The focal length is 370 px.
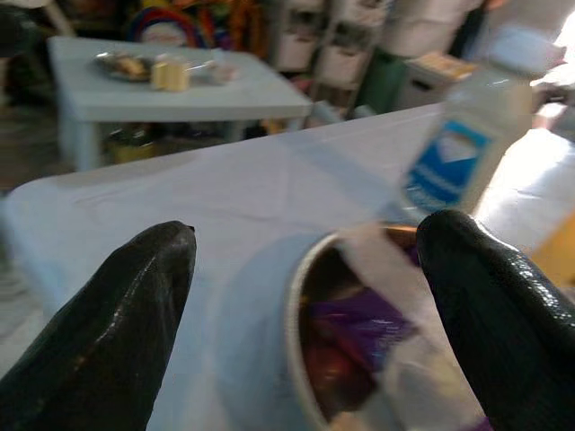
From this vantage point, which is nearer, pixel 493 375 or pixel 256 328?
pixel 493 375

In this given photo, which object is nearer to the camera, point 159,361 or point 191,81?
point 159,361

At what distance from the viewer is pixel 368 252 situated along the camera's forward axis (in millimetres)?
180

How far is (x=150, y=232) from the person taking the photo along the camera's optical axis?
0.277ft

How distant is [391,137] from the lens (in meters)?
0.405

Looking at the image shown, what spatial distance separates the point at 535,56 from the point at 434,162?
0.257ft

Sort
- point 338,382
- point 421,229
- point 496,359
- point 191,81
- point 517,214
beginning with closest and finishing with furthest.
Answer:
point 496,359
point 421,229
point 338,382
point 517,214
point 191,81

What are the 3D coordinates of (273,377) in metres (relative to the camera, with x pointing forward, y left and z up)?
(0.153, 0.006, -0.071)

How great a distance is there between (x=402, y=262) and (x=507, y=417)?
115 millimetres

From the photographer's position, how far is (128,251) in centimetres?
7.4

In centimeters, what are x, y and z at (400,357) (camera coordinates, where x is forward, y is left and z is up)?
(13.8, -4.3, -5.7)

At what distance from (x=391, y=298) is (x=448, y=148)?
0.123 metres

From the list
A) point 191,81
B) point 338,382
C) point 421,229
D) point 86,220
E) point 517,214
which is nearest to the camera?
point 421,229

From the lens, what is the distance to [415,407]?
5.01 inches

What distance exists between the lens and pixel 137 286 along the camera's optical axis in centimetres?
6.6

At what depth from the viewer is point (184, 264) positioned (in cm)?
8.9

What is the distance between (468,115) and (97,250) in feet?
0.735

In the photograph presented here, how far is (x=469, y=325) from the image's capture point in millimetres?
74

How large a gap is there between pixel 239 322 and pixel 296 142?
0.200 metres

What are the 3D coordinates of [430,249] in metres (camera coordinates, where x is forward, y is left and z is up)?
(0.092, -0.037, -0.010)

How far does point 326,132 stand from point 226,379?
0.897 ft

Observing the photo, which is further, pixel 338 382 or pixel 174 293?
pixel 338 382

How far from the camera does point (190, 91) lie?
1049mm
